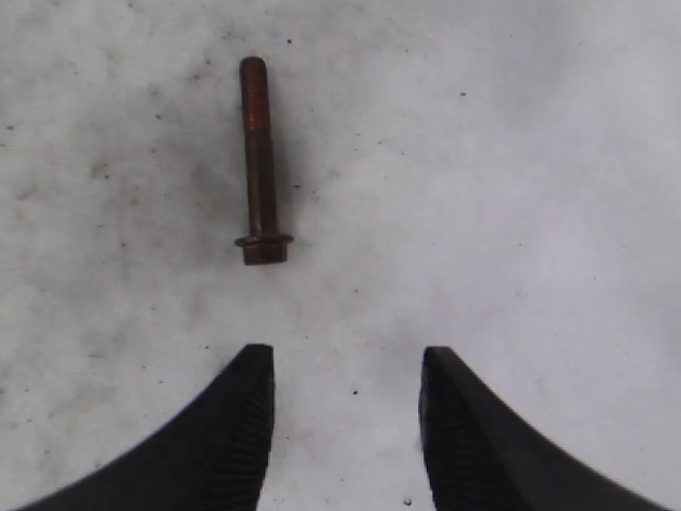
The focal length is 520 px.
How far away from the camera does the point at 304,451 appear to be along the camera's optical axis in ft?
0.621

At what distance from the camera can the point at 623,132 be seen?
0.215 m

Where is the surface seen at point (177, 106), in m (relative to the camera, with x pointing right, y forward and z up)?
(-0.058, 0.187, 0.045)

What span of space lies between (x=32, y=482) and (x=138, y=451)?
0.444 ft

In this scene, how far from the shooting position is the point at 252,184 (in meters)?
0.181

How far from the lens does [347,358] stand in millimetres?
193

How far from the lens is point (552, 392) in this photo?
8.10 inches

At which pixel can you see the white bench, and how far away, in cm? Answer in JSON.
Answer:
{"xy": [532, 160], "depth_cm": 20.8}

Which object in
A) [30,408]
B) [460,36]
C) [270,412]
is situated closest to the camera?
[270,412]

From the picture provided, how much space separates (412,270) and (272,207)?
0.058 meters

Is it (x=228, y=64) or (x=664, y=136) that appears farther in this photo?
(x=664, y=136)

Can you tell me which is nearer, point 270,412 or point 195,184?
point 270,412

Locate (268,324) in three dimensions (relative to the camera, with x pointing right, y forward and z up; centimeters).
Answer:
(-2.6, 18.9, -3.3)

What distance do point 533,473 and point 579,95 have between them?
0.593 ft

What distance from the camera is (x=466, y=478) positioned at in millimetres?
84

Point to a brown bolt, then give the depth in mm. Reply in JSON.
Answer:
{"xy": [261, 160], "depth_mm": 182}

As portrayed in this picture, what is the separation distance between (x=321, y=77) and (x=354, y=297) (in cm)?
8.3

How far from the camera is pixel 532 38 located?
21.1 centimetres

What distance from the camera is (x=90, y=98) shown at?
0.183 metres
